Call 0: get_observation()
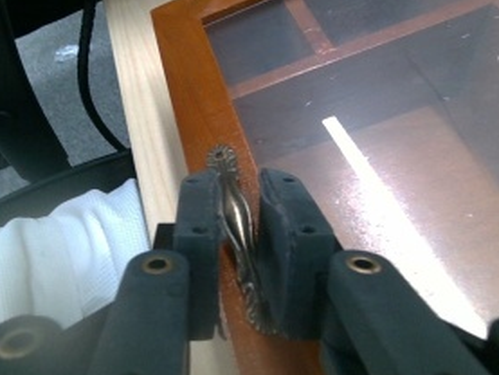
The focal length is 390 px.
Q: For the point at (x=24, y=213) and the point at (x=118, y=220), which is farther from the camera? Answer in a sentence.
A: The point at (x=24, y=213) is farther.
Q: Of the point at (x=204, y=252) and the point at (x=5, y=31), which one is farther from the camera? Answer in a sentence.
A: The point at (x=5, y=31) lies farther out.
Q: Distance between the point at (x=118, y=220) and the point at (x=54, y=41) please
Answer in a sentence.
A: My estimate is 160.6 cm.
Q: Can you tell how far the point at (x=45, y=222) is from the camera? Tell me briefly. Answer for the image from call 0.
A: 30.2 cm, roughly.
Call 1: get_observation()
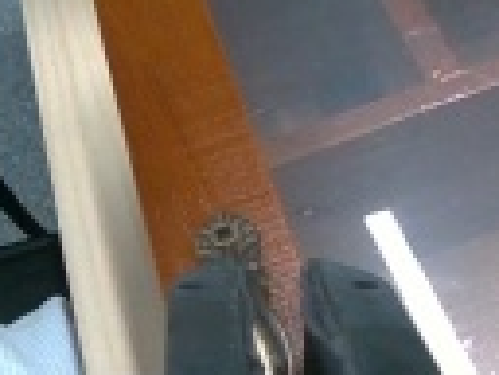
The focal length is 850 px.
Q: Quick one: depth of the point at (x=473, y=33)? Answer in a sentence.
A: It's 23.0 cm away.
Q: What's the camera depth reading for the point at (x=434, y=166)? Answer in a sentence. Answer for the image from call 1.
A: I'd say 20.6 cm.
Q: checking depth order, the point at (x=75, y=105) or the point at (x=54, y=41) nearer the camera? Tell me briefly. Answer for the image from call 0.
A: The point at (x=75, y=105), by the look of it.
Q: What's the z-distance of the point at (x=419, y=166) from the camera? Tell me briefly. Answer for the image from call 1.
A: 20.6 cm, roughly.
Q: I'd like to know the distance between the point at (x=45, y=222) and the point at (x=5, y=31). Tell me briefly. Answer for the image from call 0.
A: 17.2 cm or so.
